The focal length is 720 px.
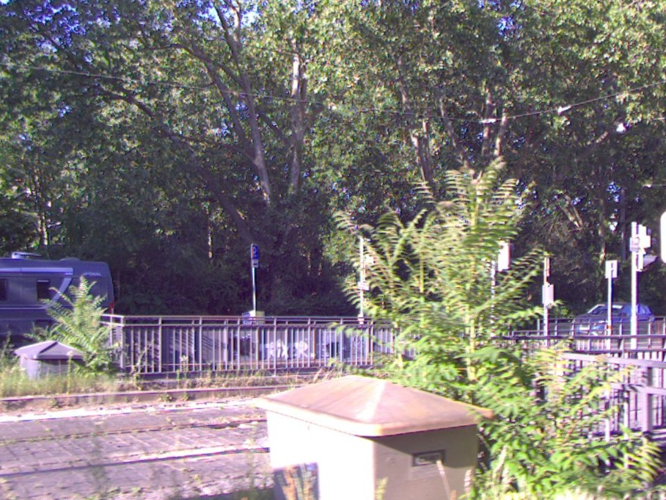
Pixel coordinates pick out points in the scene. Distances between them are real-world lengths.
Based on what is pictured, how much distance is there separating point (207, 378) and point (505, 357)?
8.10 metres

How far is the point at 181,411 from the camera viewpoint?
945cm

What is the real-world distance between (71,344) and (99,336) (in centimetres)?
93

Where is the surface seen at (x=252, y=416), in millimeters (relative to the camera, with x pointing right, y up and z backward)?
(-1044, -2066, -9165)

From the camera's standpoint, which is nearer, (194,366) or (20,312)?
(194,366)

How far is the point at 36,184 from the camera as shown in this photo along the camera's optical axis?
6233 centimetres

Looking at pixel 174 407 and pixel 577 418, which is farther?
pixel 174 407

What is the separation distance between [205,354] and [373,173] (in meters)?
31.2

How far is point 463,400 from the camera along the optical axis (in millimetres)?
4290

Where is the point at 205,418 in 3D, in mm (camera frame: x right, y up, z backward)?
(-1664, -2107, -9234)

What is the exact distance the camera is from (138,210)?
24.9m

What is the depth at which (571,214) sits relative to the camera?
133 feet

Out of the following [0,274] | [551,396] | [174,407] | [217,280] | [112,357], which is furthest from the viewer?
[217,280]

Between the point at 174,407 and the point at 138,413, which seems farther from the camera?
the point at 174,407

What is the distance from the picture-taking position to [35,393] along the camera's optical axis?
9.93 m

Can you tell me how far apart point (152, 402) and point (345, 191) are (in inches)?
1307

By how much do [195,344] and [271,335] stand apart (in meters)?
1.72

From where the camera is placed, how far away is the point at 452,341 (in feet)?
15.5

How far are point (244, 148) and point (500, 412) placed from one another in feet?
89.1

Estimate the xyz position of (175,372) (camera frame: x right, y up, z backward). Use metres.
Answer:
(-3.10, -2.32, -13.94)

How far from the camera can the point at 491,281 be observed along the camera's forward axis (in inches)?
178

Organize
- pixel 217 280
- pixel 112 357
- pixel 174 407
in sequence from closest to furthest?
pixel 174 407 < pixel 112 357 < pixel 217 280

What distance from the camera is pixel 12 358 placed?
1194 centimetres
